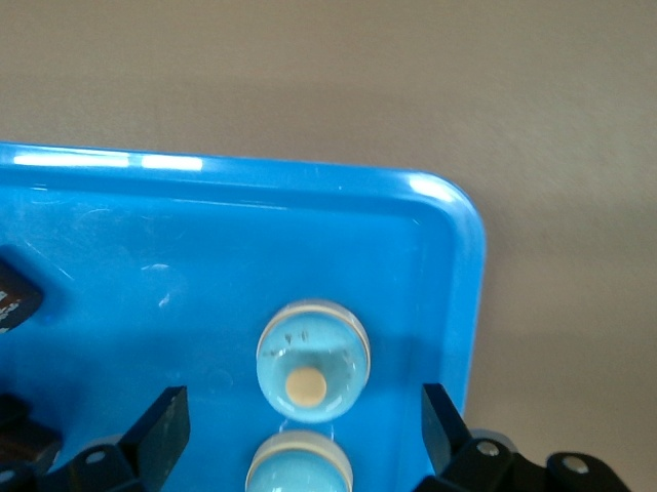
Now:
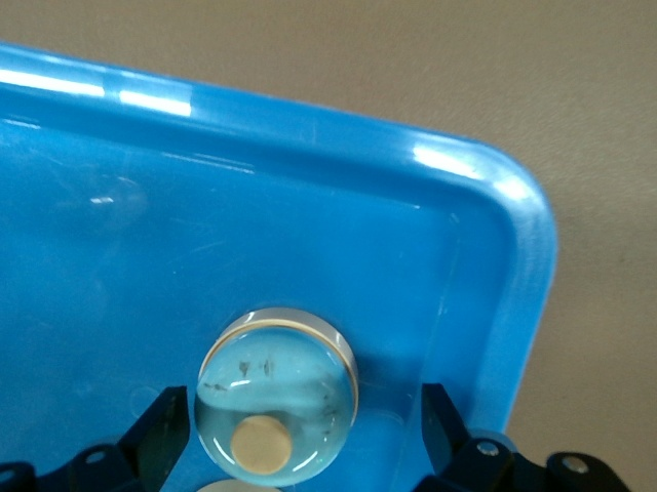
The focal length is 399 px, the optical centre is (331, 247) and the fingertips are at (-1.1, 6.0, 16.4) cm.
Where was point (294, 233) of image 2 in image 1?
[310, 246]
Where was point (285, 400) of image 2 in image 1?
[318, 356]
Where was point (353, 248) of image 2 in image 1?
[354, 252]
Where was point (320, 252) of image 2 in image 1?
[331, 257]
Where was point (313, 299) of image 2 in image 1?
[330, 291]
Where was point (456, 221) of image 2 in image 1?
[417, 226]
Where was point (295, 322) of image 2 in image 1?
[319, 307]
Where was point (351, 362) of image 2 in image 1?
[362, 333]
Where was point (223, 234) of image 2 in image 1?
[260, 252]
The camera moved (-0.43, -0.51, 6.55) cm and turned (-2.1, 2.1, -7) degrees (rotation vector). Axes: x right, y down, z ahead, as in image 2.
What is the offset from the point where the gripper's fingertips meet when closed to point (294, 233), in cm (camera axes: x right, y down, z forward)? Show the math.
Match in image 1: (310, 246)
Lens distortion: small
Corrected for the turn = (310, 246) rotated by (2.1, -2.1, 7) degrees = (296, 228)
Shift in y = 228 - 233 = -5 px, too small to triangulate
Depth ≈ 15.4 cm
Right of the camera = (x - centre x) × depth / focal length = (294 - 331) × 15.4 / 399 = -1.4 cm
Down from the camera = (y - centre y) × depth / focal length = (233 - 247) × 15.4 / 399 = -0.5 cm
Offset = (right, down, depth) - fingertips = (-1.4, -0.5, 15.4) - (-1.1, 6.0, 16.4) = (-0.3, -6.5, -1.0) cm
Between the fingers? no
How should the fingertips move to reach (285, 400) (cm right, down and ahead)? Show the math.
Match in image 1: (318, 356)
Lens distortion: small
Corrected for the turn = (318, 356) rotated by (2.1, -2.1, 7) degrees = (291, 337)
Shift in y = 337 - 400 = -63 px
Pixels from centre = 337 - 247 = 90 px
Depth = (focal length × move down - pixels from centre × move ahead) / shift = (399 × (-0.51) - 90 × 6.55) / (-63) = (-203.49 - 589.5) / (-63) = -792.99 / (-63) = 12.6 cm
Right of the camera = (x - centre x) × depth / focal length = (285 - 331) × 12.6 / 399 = -1.5 cm
Down from the camera = (y - centre y) × depth / focal length = (400 - 247) × 12.6 / 399 = 4.8 cm
Offset = (right, down, depth) - fingertips = (-1.5, 4.8, 12.6) - (-1.1, 6.0, 16.4) = (-0.4, -1.2, -3.8) cm
Between the fingers? maybe
